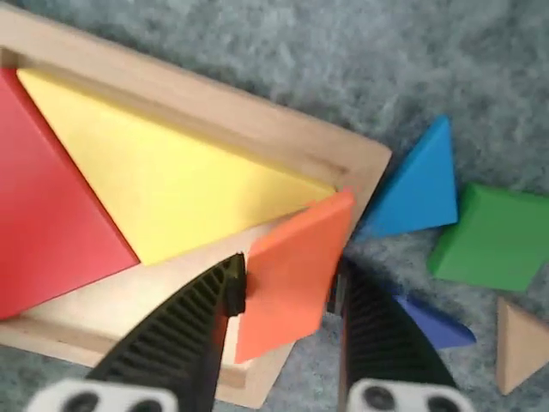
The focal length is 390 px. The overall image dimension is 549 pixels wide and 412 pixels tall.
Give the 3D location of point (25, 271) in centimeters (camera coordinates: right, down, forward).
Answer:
(-8.5, 2.4, 13.5)

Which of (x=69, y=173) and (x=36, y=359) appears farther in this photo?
(x=36, y=359)

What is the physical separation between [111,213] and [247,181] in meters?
0.046

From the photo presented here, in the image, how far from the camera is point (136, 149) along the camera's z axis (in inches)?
4.55

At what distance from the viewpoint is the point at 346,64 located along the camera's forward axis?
11.3 centimetres

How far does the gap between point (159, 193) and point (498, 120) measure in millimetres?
106

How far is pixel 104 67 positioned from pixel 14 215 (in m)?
0.059

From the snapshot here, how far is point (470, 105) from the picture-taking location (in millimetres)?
117

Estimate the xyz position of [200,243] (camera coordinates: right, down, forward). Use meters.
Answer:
(-0.023, 0.014, 0.128)

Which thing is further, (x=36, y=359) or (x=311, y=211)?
(x=36, y=359)

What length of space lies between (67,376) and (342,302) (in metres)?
0.133

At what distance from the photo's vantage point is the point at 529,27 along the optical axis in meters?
0.107

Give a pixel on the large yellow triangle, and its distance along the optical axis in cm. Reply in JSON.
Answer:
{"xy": [164, 184], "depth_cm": 12.0}

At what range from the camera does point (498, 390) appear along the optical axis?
16.8 cm

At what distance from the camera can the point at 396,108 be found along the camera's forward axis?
11.8 cm

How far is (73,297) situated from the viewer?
0.501 feet

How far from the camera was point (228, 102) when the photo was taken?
0.110 metres

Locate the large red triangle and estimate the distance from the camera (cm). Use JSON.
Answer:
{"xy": [43, 223], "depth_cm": 12.6}
